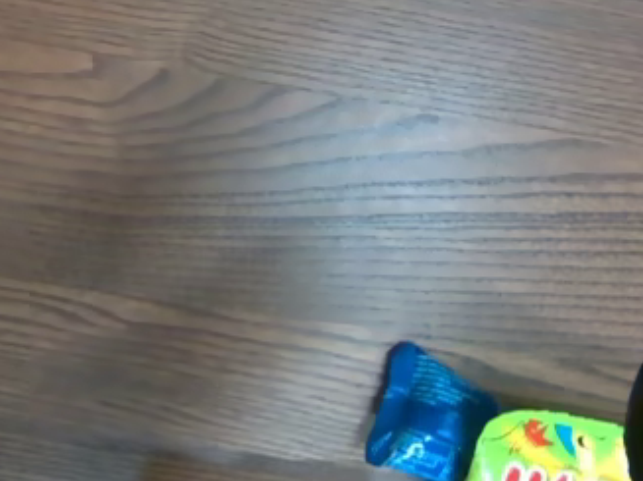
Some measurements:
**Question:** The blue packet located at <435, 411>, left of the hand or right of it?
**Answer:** right

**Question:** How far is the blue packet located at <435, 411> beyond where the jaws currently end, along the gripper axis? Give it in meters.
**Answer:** 0.157

